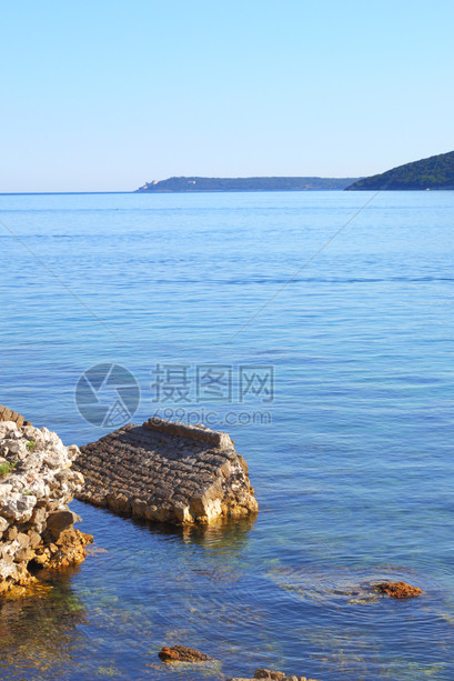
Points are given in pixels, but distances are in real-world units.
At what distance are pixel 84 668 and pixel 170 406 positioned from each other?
17613mm

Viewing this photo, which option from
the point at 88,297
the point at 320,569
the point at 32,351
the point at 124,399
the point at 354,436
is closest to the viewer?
the point at 320,569

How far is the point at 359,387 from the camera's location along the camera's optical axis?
106ft

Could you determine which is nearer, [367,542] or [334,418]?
[367,542]

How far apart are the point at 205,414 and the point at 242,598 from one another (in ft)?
45.4

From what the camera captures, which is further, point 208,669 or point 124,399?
point 124,399

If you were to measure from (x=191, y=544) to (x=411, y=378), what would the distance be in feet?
62.9

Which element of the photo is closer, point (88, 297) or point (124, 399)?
point (124, 399)

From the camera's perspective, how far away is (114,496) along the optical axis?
18.2m

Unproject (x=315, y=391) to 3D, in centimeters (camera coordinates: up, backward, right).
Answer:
(-178, -3132, 306)

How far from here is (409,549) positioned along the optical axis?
16.5m

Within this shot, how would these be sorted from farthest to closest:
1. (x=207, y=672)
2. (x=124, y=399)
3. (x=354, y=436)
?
(x=124, y=399) > (x=354, y=436) > (x=207, y=672)

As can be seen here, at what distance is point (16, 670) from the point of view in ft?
36.8

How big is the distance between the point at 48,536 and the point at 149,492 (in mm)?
3210

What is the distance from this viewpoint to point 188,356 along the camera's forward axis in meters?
38.5

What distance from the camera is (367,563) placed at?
15.8 meters

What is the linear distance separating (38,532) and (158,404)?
14.5m

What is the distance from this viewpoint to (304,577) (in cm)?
1504

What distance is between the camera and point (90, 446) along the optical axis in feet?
67.8

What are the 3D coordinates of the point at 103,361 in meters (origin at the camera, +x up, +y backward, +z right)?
(-0.87, -36.57, -5.03)

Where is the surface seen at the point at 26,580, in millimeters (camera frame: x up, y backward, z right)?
(-3834, -14047, -3210)

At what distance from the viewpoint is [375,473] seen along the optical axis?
21554mm

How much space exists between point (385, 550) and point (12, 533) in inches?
269
